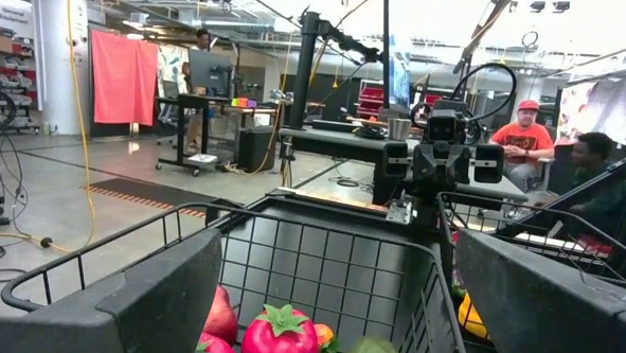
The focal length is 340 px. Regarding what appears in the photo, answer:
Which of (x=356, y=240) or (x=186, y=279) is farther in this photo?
(x=356, y=240)

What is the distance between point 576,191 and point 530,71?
530.6 cm

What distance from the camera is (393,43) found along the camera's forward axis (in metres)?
1.082

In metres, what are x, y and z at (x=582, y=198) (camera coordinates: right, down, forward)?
(0.499, 0.041, 0.633)

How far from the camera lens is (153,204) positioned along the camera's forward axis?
3153 mm

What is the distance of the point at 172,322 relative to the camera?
7.4 centimetres

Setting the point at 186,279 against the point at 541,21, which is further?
the point at 541,21

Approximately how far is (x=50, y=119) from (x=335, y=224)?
238.37 inches

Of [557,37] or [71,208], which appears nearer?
[71,208]

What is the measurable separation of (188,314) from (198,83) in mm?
4394

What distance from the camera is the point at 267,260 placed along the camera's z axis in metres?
0.551

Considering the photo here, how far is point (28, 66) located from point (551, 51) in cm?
755.2

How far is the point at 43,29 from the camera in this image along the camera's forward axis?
15.979 feet

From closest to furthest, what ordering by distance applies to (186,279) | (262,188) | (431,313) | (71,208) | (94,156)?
(186,279) → (431,313) → (71,208) → (262,188) → (94,156)

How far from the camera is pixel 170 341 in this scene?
0.073 meters

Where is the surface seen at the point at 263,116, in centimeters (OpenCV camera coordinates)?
(-77.9, -94.0, 536.9)

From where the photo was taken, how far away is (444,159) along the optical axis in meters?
0.565

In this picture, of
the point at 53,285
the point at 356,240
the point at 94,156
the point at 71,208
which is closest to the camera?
the point at 356,240

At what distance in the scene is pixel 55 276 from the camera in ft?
6.214

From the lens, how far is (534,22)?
4716 mm

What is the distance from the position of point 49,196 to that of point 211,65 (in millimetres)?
2212

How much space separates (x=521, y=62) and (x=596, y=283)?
19.415ft

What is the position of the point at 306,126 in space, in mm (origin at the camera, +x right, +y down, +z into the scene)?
(-26, -195, 1353)
